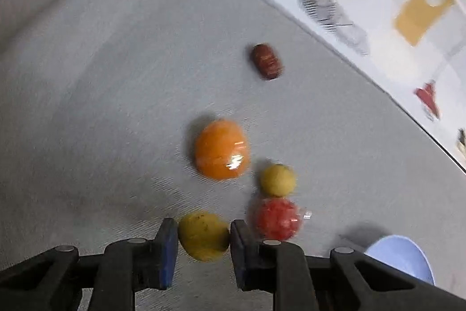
1. With only leftward moves allowed in the camera's view, which of the yellow fruit at 204,236 or the red fruit at 278,220 should be moved to close the gap between them?
the red fruit
2. If the yellow fruit at 204,236 is to end up where the red fruit at 278,220 is now, must it go left or right in the camera view?
right
3. Which is nearer to bumping into the top border of the picture: the orange fruit at 221,144 or the red fruit at 278,220?
the orange fruit
4. If detections are sorted by top-left-origin y in ascending order, which comes first, the orange fruit at 221,144 or the red fruit at 278,220?
the orange fruit
5. If a torch held at the camera lights two identical objects, which ends up lit more weakly, the yellow fruit at 204,236 or the orange fruit at 221,144?
the orange fruit
